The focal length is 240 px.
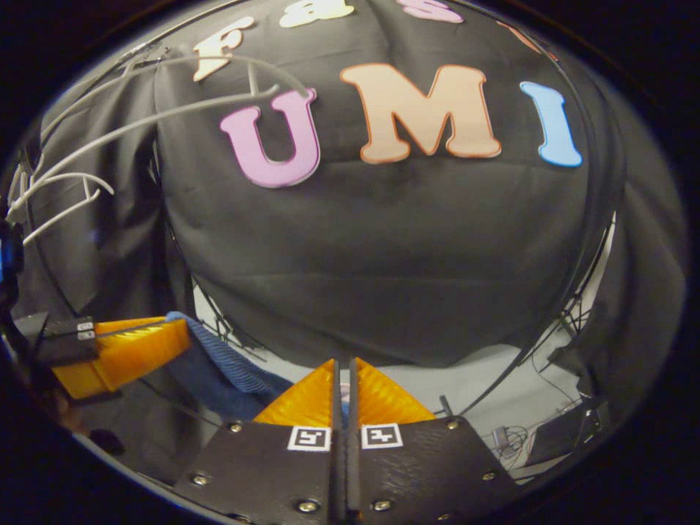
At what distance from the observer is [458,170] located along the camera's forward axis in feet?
1.514

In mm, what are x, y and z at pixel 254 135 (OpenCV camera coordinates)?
(-251, -387, 497)

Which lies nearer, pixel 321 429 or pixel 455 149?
pixel 321 429

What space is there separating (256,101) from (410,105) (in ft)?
1.281

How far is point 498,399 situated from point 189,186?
158.5 cm

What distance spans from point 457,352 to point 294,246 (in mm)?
778

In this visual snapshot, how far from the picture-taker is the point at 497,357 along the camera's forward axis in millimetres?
926

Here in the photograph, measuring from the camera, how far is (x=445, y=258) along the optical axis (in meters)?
0.577

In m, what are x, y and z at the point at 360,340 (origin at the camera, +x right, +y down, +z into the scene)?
(0.039, 0.311, 0.780)

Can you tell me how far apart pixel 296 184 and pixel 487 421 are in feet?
4.168

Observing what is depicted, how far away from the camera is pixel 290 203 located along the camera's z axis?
1.913 feet

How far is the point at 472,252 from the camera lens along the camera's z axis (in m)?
0.554

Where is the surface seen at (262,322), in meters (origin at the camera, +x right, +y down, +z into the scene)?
(-0.332, 0.258, 0.810)

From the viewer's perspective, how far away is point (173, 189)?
0.593 meters

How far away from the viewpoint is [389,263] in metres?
0.613

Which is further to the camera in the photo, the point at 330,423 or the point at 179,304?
the point at 179,304

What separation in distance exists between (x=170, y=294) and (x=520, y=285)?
122.7 cm

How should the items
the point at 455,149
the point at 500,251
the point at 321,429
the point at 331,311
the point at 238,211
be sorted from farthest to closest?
the point at 331,311
the point at 238,211
the point at 500,251
the point at 455,149
the point at 321,429

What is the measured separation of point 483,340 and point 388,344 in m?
0.395

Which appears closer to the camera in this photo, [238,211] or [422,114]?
[422,114]

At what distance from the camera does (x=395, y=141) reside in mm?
450

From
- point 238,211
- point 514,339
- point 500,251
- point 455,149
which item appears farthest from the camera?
point 514,339

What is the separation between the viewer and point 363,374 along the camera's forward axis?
0.116 m
